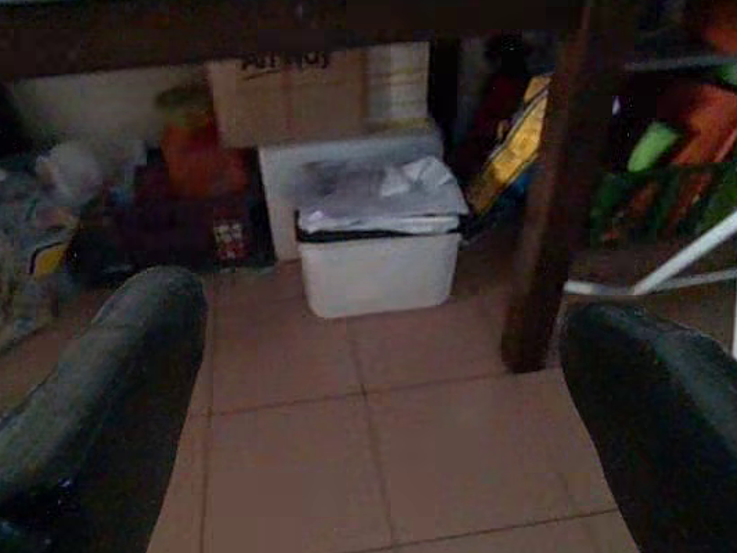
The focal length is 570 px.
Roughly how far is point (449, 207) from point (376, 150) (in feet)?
0.757

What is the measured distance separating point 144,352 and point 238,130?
3.671 feet

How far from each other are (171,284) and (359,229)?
920 millimetres

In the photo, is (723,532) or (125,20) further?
(125,20)

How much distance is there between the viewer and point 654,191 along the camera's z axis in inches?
46.90

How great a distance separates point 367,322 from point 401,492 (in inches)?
14.68

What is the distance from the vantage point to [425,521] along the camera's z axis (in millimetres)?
854

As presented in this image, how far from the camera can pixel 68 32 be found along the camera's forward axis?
20.98 inches

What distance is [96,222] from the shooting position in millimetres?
1186

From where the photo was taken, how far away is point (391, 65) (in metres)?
1.126

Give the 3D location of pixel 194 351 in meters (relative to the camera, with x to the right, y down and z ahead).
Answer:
(-0.030, 0.013, 0.095)

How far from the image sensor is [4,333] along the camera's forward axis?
1093 mm

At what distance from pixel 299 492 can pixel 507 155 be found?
2.363 ft

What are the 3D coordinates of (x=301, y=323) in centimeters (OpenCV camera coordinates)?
(-14.0, 9.8, 116.6)

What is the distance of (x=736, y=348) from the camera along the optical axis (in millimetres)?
873

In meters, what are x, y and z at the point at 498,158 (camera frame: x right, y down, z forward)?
(0.255, -0.233, 1.112)

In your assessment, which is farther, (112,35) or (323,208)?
(323,208)

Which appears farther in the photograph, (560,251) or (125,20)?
(560,251)

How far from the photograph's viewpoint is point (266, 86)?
42.12 inches

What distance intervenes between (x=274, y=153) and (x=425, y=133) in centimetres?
31.9

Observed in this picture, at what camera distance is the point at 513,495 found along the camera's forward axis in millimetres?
883

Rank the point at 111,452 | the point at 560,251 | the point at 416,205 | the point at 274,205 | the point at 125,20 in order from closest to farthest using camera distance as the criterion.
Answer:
1. the point at 111,452
2. the point at 125,20
3. the point at 560,251
4. the point at 416,205
5. the point at 274,205

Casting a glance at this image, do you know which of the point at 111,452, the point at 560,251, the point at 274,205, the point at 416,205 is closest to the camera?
the point at 111,452
